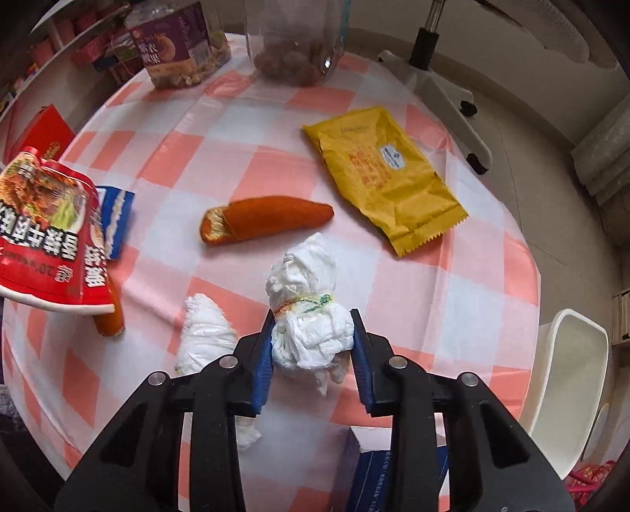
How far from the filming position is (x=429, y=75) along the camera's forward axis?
0.42m

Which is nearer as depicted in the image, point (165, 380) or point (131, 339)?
point (165, 380)

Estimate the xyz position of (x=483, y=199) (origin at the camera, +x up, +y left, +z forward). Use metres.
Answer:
(0.050, -0.147, 0.170)

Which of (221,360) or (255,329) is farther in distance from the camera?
(255,329)

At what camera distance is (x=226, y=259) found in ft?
0.49

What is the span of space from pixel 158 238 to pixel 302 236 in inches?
4.22

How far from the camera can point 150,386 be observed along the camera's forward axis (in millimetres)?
59

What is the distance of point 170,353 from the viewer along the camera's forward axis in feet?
0.42

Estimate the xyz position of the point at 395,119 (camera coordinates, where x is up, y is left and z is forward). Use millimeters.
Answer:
(130, -76, 192)

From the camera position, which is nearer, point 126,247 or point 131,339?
point 131,339

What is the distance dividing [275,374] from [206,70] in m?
0.33

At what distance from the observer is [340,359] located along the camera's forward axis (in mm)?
102

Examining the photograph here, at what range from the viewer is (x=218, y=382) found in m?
0.07

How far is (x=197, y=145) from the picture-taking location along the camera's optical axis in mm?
178

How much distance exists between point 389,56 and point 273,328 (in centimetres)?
86.0

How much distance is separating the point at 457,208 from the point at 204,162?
195 millimetres

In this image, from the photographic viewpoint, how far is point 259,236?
0.496 feet

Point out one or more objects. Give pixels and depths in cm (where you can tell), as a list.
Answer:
- white trash bin [567, 374]
- crumpled white tissue wad [311, 315]: 9.8 cm
- blue-white carton [116, 221]: 13.8 cm
- dark blue box [370, 469]
- yellow wrapper [382, 169]: 16.2 cm
